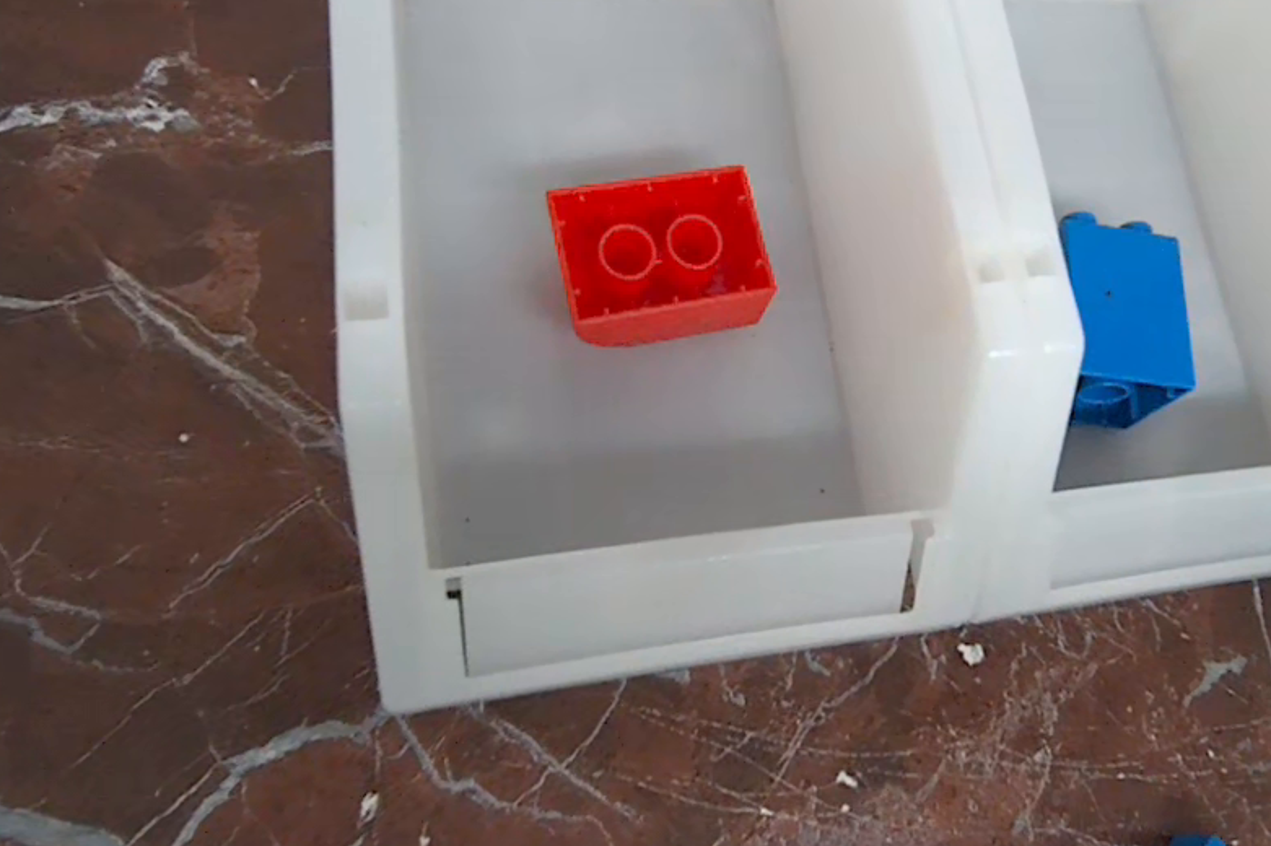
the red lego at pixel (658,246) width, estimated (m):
0.05
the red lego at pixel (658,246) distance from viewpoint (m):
0.26
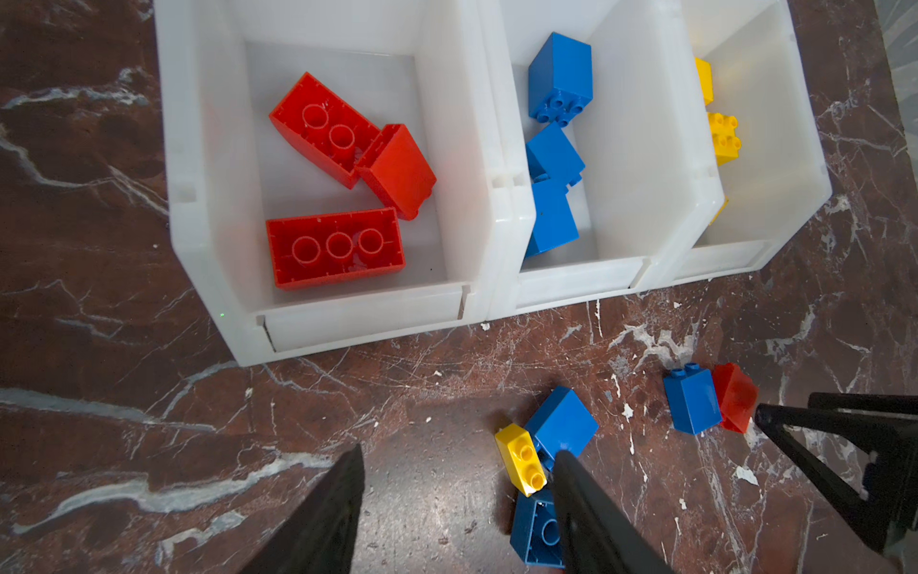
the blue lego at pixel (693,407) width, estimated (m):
0.04
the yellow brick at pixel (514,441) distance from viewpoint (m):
0.19
